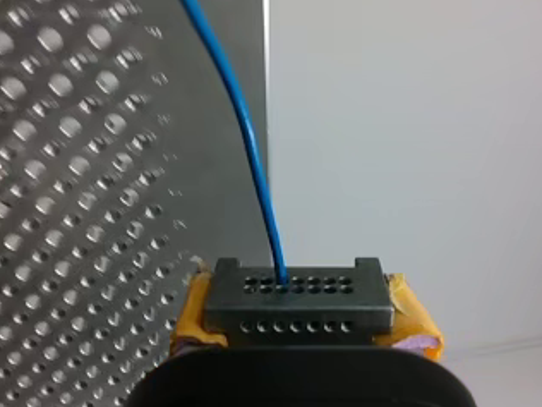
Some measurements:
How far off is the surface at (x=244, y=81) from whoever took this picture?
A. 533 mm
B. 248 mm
B.
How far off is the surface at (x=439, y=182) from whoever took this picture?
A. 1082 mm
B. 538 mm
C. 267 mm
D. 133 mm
A.
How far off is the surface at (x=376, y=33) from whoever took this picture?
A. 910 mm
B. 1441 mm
A.
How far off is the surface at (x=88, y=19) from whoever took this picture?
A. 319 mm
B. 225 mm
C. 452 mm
B.
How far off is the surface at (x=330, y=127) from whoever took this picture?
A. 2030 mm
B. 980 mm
B.
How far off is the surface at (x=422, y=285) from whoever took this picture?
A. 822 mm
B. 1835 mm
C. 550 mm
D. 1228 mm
D.
